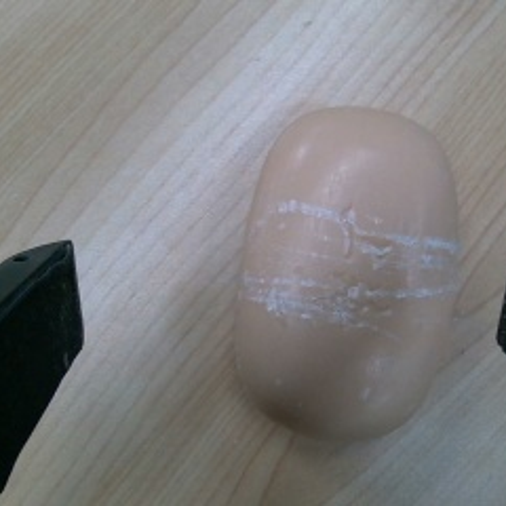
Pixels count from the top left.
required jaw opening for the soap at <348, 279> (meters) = 0.058
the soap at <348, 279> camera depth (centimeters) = 11.5
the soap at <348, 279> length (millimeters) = 89
